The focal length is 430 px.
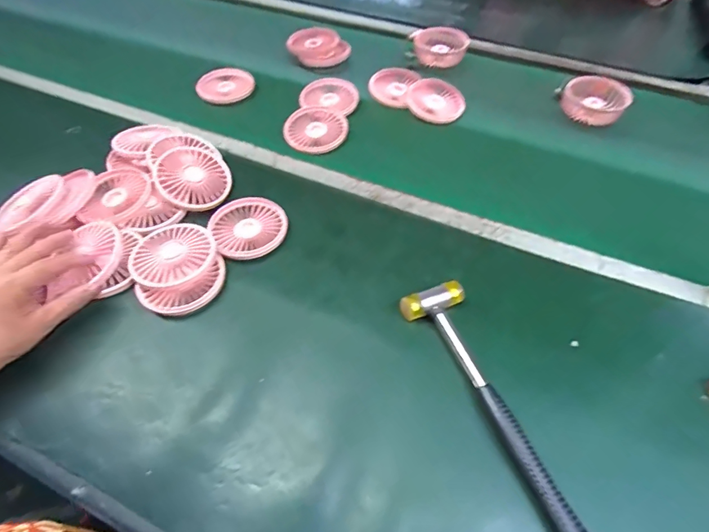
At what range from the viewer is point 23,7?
70.2 cm

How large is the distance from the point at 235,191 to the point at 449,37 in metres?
0.502

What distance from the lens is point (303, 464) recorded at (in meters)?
0.364

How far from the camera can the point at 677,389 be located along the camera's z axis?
1.293ft

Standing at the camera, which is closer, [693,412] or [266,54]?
[693,412]

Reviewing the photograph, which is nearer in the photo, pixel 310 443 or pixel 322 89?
pixel 310 443

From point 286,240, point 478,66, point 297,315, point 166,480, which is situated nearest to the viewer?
point 166,480

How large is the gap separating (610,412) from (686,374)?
0.085 meters

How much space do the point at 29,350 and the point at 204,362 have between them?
15.7 centimetres

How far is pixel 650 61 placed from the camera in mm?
1010

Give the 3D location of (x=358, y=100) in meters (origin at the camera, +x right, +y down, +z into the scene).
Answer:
(0.006, -0.260, 0.679)

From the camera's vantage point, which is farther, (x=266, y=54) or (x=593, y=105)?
(x=266, y=54)

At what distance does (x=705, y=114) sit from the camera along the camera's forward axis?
680 mm

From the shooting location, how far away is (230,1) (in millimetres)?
813

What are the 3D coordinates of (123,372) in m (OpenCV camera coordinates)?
(-0.217, 0.099, 0.405)

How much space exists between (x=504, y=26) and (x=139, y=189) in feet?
2.622

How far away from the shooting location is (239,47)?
0.889 meters

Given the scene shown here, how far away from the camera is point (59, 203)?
18.51 inches

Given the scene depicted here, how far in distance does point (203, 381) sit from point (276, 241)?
169 mm

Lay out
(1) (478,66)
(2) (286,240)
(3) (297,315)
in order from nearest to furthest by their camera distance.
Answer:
1. (3) (297,315)
2. (2) (286,240)
3. (1) (478,66)

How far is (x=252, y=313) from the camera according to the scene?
0.438 metres

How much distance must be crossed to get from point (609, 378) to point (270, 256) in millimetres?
361

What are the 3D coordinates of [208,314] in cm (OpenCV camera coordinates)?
(-14.9, 5.0, 44.0)
